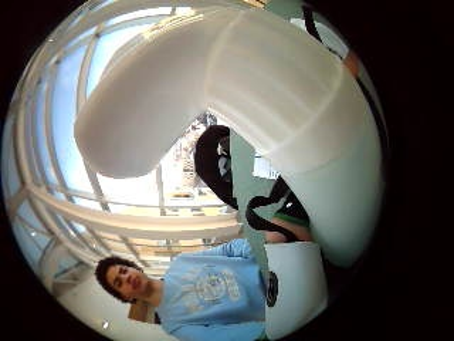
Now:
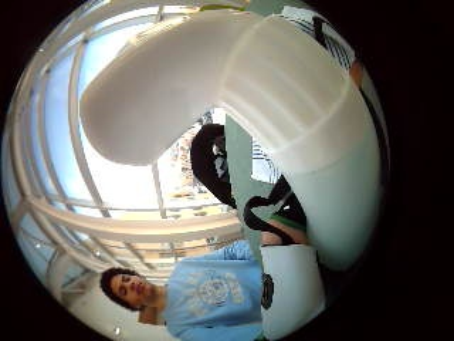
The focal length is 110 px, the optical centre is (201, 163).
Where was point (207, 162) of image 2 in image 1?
[211, 162]
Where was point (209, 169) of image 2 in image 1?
[212, 169]
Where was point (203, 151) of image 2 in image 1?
[207, 151]
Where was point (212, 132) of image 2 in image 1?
[217, 133]
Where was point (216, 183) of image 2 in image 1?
[218, 183]
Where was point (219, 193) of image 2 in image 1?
[220, 193]
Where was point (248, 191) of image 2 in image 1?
[250, 191]
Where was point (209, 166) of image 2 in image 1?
[212, 166]
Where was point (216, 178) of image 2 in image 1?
[218, 177]
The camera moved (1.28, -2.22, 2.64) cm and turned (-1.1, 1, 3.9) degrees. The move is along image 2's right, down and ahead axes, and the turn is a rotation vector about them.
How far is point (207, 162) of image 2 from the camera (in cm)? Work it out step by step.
Same point in image 1: (211, 162)
Lens distortion: small
Without the rotation = (211, 162) rotated by (1.1, -1, -3.9) degrees = (209, 159)
Parallax in y = 159 - 162 = -3 px, too small to triangulate
Depth by eye ≈ 76.1 cm
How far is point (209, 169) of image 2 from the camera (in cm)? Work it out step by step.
Same point in image 1: (212, 169)
Lens distortion: small
Without the rotation = (212, 169) rotated by (1.1, -1, -3.9) degrees = (210, 166)
Parallax in y = 166 - 169 = -3 px, too small to triangulate
Depth by eye ≈ 75.8 cm
